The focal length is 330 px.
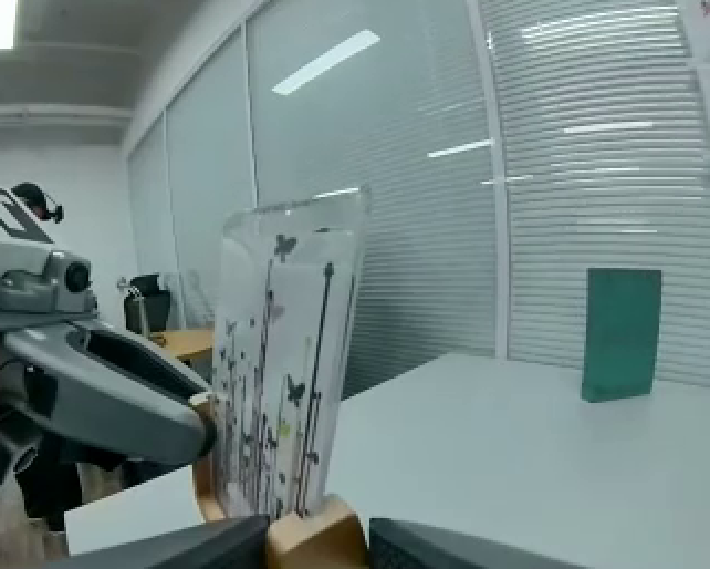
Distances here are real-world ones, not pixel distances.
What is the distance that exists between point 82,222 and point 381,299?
10.893 feet

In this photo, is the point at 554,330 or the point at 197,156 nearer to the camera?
the point at 554,330

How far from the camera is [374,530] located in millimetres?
87

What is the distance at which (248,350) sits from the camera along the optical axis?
0.114m

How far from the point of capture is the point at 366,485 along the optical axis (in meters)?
0.378

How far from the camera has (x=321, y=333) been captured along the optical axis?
0.096 metres

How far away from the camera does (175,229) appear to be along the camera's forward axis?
2.328 m

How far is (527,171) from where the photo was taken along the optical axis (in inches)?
33.99

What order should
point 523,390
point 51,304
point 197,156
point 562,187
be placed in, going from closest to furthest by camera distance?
point 51,304 < point 523,390 < point 562,187 < point 197,156

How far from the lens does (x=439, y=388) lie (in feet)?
2.348

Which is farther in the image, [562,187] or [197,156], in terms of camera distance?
[197,156]

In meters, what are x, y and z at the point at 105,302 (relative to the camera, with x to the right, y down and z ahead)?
(-2.500, 0.075, 2.863)

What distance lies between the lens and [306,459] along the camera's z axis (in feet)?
0.303

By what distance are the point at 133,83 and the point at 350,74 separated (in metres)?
2.951

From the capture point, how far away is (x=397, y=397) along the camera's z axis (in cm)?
68.2

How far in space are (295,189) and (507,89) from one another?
90.0 centimetres

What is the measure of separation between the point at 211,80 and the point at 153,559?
2389 millimetres

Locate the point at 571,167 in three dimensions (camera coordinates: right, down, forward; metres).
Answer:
(0.548, -0.317, 0.790)

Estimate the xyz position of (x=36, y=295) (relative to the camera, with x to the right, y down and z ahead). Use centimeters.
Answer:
(-15.8, -0.3, 12.7)

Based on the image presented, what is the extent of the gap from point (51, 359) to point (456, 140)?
108.1cm

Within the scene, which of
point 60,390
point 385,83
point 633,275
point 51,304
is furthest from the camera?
point 385,83

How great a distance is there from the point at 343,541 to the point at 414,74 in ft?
4.113

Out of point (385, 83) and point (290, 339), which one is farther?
point (385, 83)
